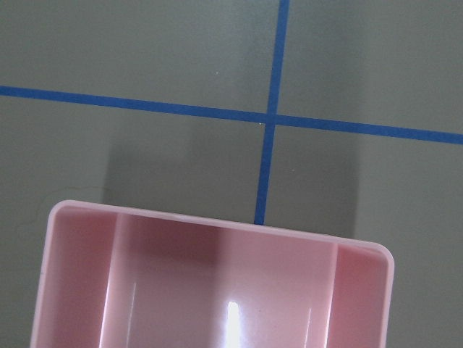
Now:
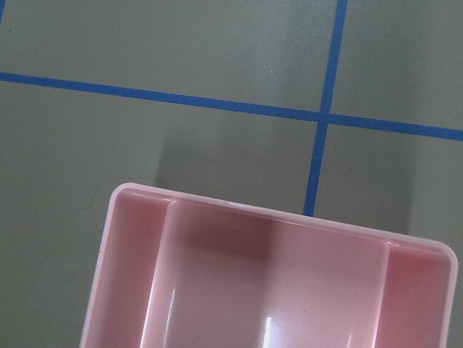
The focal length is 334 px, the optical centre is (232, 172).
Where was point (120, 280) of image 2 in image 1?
[67, 299]
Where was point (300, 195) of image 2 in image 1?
[251, 197]
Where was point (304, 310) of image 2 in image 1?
[259, 310]
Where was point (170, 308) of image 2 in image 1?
[125, 318]
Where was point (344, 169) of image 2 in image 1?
[292, 169]
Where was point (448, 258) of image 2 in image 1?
[384, 258]
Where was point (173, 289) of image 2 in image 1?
[128, 299]
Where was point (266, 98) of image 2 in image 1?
[213, 101]
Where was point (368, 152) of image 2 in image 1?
[315, 152]
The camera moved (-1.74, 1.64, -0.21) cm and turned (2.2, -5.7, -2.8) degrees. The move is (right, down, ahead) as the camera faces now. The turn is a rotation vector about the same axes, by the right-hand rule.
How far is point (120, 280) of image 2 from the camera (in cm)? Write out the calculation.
Same point in image 1: (67, 299)
Lens distortion: small
Corrected for the turn = (67, 299) rotated by (-2.2, 5.7, 2.8) degrees = (98, 301)
Shift in x = 98 - 120 = -22 px
Pixels from centre = 98 - 232 = -134 px
Depth = (focal length * move right - pixels from centre * move ahead) / shift = (334 * (-1.74) - (-134) * (-0.21)) / (-22) = (-581.16 - 28.14) / (-22) = -609.3 / (-22) = 27.7 cm
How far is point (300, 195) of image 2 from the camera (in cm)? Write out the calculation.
Same point in image 1: (251, 197)
Lens distortion: small
Corrected for the turn = (251, 197) rotated by (-2.2, 5.7, 2.8) degrees = (283, 212)
Shift in x = 283 - 300 = -17 px
Pixels from centre = 283 - 232 = 51 px
Depth = (focal length * move right - pixels from centre * move ahead) / shift = (334 * (-1.74) - 51 * (-0.21)) / (-17) = (-581.16 - (-10.71)) / (-17) = -570.45 / (-17) = 33.6 cm
